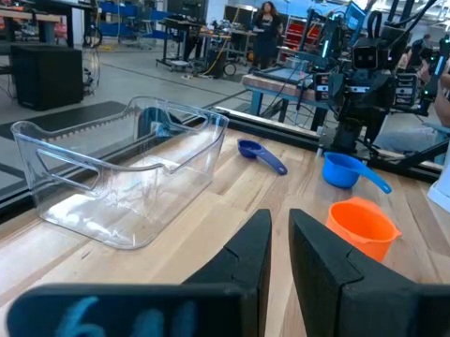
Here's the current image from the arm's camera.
Relative to the camera, the basket at (118, 169) sits at a depth of 28.8 cm.
The true width of the basket at (118, 169) is 25.0 cm.
Between the orange cup at (358, 221) and the basket at (118, 169), the distance is 30.8 cm.
